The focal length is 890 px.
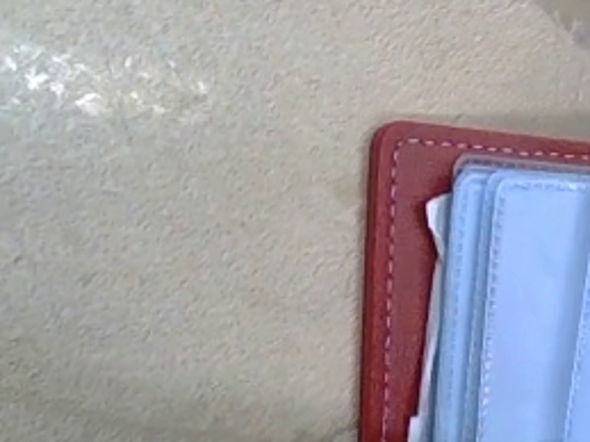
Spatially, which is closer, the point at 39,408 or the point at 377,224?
the point at 39,408

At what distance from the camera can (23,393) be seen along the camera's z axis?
111mm

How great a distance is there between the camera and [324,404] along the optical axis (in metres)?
0.138

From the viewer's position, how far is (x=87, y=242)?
0.116 m

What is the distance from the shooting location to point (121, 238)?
118 mm

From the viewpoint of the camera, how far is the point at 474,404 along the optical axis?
144mm

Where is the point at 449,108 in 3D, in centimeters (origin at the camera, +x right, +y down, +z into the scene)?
(2.6, -1.9, 15.1)

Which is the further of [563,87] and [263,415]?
[563,87]

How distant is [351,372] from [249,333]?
0.020 meters

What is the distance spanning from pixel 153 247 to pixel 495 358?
58 millimetres

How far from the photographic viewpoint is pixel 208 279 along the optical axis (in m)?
0.125

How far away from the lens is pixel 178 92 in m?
0.122

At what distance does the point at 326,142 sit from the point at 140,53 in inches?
1.20

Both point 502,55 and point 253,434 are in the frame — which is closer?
point 253,434

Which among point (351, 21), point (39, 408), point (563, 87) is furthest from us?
point (563, 87)

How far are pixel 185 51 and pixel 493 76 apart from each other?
2.33 inches

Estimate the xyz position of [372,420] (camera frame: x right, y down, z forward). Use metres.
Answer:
(0.012, 0.032, 0.141)

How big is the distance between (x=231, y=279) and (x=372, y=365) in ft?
0.094

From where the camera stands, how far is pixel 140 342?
4.72 inches

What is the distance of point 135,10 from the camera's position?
11.9 centimetres

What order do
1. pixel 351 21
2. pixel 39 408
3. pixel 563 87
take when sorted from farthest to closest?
pixel 563 87 → pixel 351 21 → pixel 39 408

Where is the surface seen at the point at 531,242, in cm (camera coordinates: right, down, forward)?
(3.8, 0.3, 14.1)
